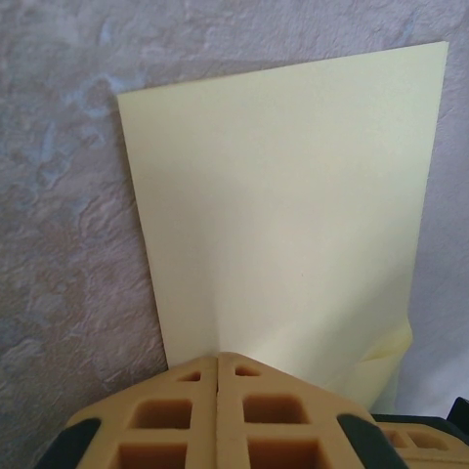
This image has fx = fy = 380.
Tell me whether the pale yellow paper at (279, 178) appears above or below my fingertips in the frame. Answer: The pale yellow paper at (279, 178) appears above the fingertips in the frame.
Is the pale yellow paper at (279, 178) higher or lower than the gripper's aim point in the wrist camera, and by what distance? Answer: I'd say 1.8 inches up.
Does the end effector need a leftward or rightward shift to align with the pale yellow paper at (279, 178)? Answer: From what I can see, right.
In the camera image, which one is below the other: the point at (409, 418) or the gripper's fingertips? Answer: The point at (409, 418) appears below the gripper's fingertips in the camera image.
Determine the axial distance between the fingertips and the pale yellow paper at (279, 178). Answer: Roughly 0.5 inches ahead of the tips.
